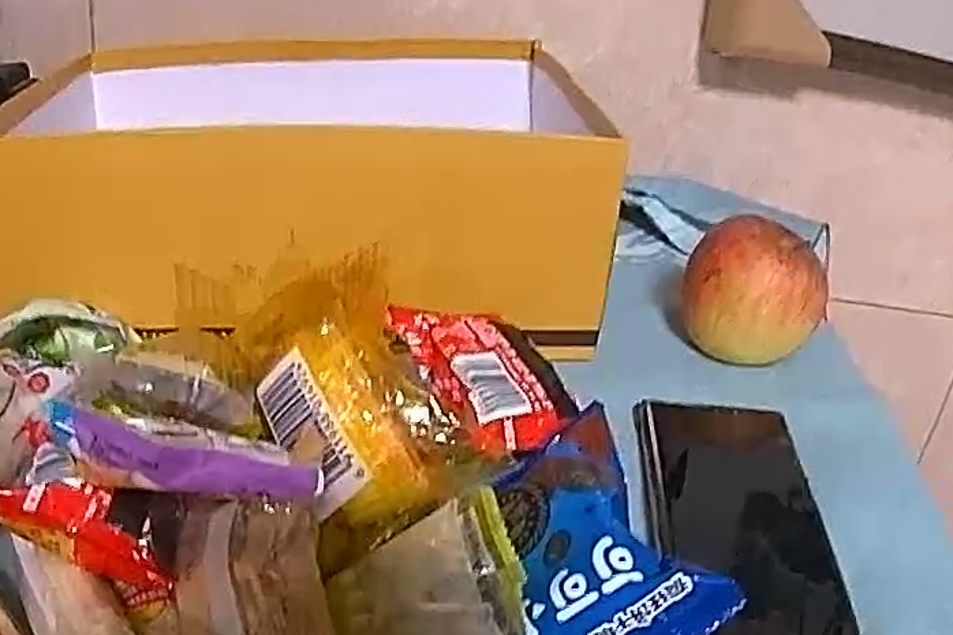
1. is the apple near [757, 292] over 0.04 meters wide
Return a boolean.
True
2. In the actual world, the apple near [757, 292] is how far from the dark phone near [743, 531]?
0.140 meters.
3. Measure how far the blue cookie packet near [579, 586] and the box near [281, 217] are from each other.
0.228 meters.
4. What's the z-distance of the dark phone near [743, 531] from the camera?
0.317 meters.
